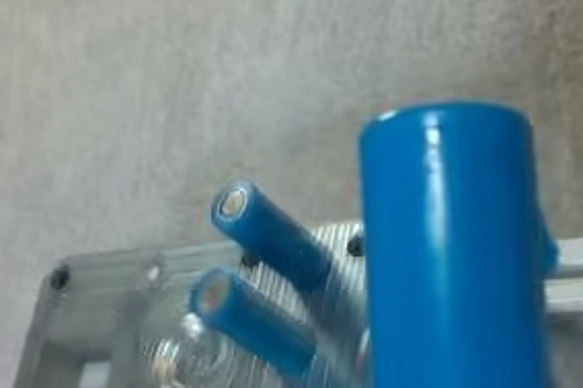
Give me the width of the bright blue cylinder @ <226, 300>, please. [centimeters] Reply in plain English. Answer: The bright blue cylinder @ <226, 300>: about 1.7 centimeters.
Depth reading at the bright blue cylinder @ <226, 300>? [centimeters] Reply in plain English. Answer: About 38.9 centimeters.
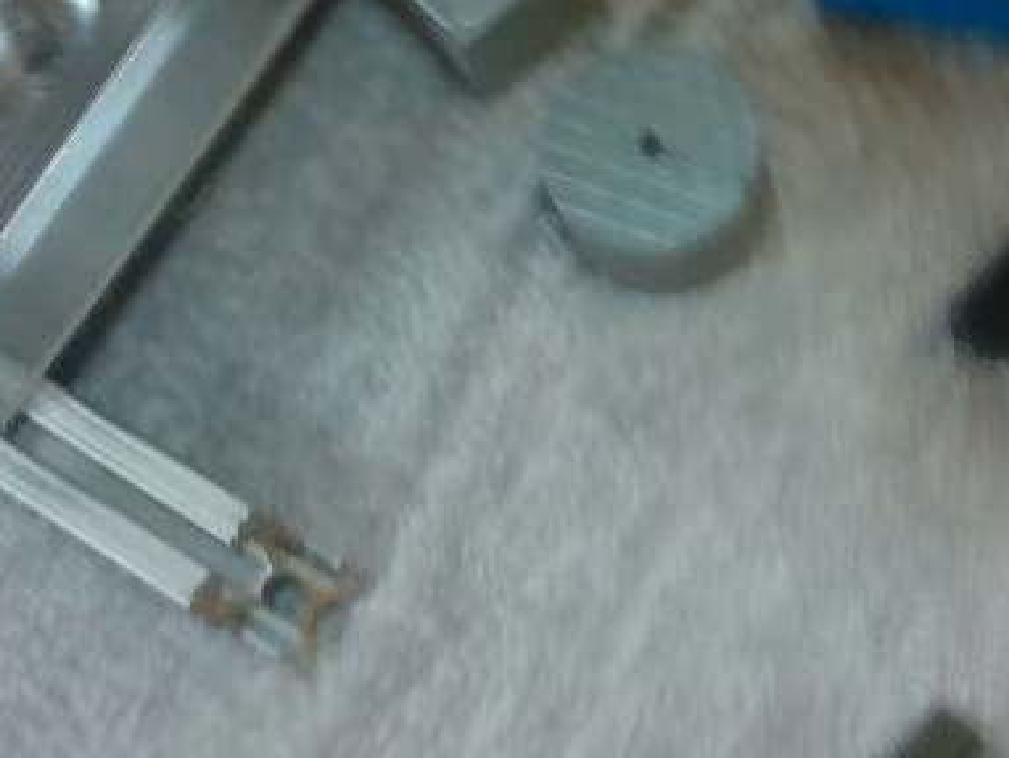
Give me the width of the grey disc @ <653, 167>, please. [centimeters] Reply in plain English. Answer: The grey disc @ <653, 167>: about 4.8 centimeters.
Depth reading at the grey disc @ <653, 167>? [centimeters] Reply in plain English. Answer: About 34.9 centimeters.
